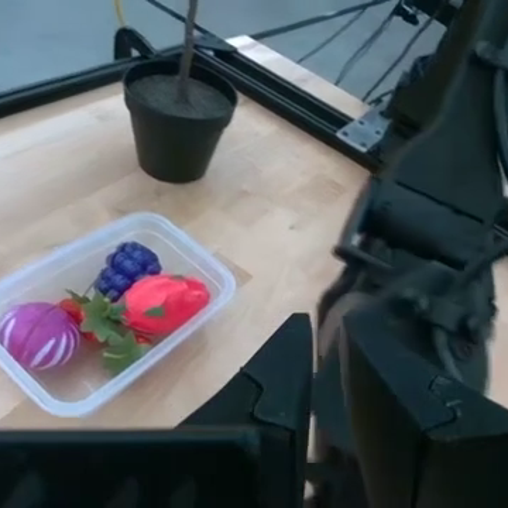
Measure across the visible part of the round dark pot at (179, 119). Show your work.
Physical size ~ 10.2 cm
Opposite edges: (131, 121), (229, 121)
Size in the image = 229 - 131 = 98 px
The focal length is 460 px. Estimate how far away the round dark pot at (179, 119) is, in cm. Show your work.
Depth = focal length * physical size / size in the image = 460 * 10.2 / 98 = 47.9 cm
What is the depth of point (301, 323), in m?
0.100
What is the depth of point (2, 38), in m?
2.234
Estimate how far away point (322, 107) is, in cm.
72.4
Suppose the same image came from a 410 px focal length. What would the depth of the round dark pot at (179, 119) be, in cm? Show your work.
Depth = focal length * physical size / size in the image = 410 * 10.2 / 98 = 42.7 cm
